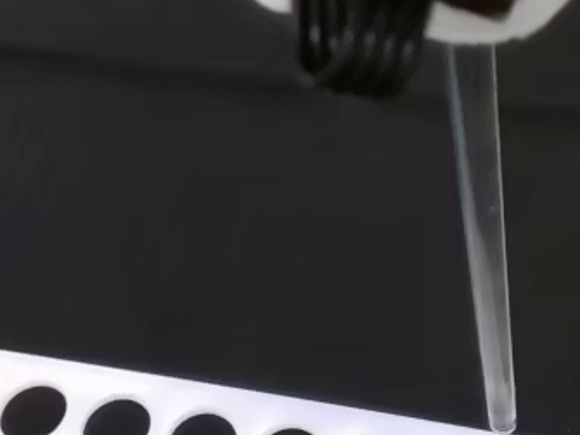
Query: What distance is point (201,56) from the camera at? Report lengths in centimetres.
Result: about 59.5 centimeters
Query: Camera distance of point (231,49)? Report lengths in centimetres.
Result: about 59.8 centimeters
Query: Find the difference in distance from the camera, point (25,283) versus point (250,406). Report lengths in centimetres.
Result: about 15.6 centimeters
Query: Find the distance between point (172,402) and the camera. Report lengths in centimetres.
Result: about 34.6 centimeters
